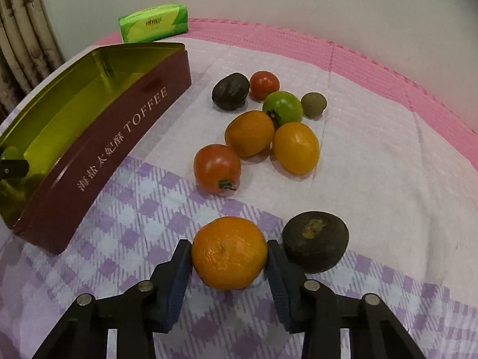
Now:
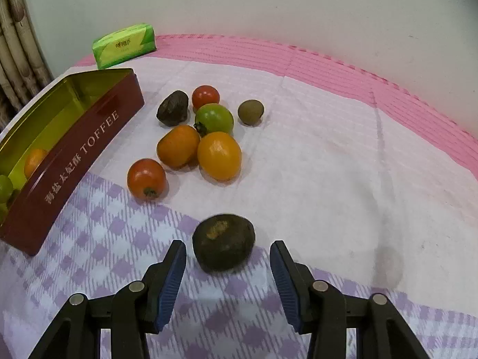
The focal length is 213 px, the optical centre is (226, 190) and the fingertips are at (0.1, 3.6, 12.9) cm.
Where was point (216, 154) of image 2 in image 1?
[298, 145]
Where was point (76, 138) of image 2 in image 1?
[117, 114]
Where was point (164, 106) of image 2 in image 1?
[221, 88]
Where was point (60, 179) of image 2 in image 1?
[98, 162]
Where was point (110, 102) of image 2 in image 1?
[158, 78]
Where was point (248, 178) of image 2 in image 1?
[321, 173]
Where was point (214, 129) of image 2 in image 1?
[287, 118]
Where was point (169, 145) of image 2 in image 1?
[245, 131]
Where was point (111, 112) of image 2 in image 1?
[159, 88]
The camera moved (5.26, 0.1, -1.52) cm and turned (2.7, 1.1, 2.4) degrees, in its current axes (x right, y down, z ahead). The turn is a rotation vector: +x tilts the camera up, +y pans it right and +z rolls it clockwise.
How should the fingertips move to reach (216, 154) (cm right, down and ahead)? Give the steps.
Match in image 1: (298, 145)
Lens distortion: small
Without the rotation = (298, 145) rotated by (-2.7, -1.1, -2.4) degrees = (291, 153)
Parallax in x = 291 − 216 = 75 px
Pixels from centre = 291 − 226 = 65 px
Depth = (focal length × move right − pixels from centre × move ahead) ÷ parallax = (213 × 5.26 − 65 × (-1.52)) ÷ 75 = (1120.38 − (-98.8)) ÷ 75 = 1219.18 ÷ 75 = 16.3 cm
Right of the camera = (x − centre x) × depth ÷ focal length = (216 − 226) × 16.3 ÷ 213 = -0.8 cm
Down from the camera = (y − centre y) × depth ÷ focal length = (154 − 190) × 16.3 ÷ 213 = -2.8 cm
From the fingertips = (right, down, depth) − fingertips = (-0.8, -2.8, 16.3) − (0.1, 3.6, 12.9) = (-0.9, -6.4, 3.4) cm
Would the fingertips close on that exact spot? no
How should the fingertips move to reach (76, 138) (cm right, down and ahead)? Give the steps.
Match in image 1: (117, 114)
Lens distortion: too large to triangulate
Depth by eye ≈ 15.7 cm
Right of the camera ≈ -14.0 cm
Down from the camera ≈ -4.8 cm
From the fingertips = (right, down, depth) − fingertips = (-14.0, -4.8, 15.7) − (0.1, 3.6, 12.9) = (-14.1, -8.4, 2.8) cm
Would the fingertips close on that exact spot? no
